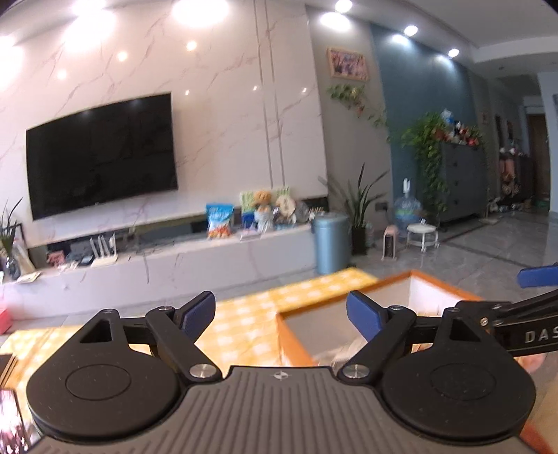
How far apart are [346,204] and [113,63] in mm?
2114

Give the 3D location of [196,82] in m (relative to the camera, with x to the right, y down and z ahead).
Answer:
(-0.593, -1.075, 1.556)

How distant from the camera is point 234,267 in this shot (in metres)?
1.65

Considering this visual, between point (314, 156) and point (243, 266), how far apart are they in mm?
1010

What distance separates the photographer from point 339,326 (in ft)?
1.32

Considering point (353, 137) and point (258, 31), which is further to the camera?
point (353, 137)

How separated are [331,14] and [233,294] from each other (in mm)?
2622

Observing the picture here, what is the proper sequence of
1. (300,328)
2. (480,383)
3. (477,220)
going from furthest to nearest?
(477,220), (300,328), (480,383)

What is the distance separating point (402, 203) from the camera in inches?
86.41

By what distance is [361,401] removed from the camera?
0.161ft

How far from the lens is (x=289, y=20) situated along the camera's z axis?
1675 millimetres

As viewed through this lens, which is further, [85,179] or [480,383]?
[85,179]

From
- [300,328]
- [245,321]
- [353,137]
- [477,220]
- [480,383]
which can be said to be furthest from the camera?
[477,220]

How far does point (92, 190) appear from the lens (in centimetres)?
136.0

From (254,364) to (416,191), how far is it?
251.2 cm

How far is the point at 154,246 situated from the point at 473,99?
437.6 cm

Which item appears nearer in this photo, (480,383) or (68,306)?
(480,383)

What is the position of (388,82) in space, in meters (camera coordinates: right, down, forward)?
(1.077, -1.500, 2.115)

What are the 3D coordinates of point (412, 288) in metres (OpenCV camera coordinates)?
(0.255, 0.105, 0.448)

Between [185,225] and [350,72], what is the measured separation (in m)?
1.92

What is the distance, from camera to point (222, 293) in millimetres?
1600

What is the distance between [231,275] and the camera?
1.65 meters

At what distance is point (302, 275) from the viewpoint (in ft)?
5.80
